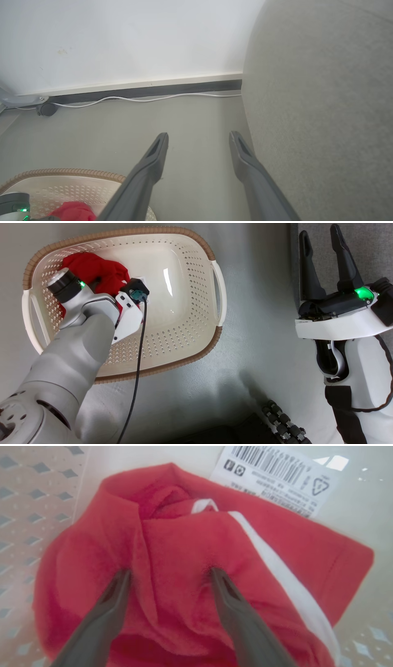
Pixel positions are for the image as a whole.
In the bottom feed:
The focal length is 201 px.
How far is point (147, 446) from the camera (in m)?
0.14
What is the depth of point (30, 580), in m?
0.14
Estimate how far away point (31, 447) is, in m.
0.10
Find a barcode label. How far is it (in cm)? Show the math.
Pixel: (273, 469)
Edge pixels: (222, 451), (329, 493)
Size in pixels = sqrt((329 - 222)**2 + (493 - 451)**2) = 115 px
True size ~ 8.3 cm
Depth = focal length * true size / size in pixels = 201 * 8.3 / 115 = 14.5 cm
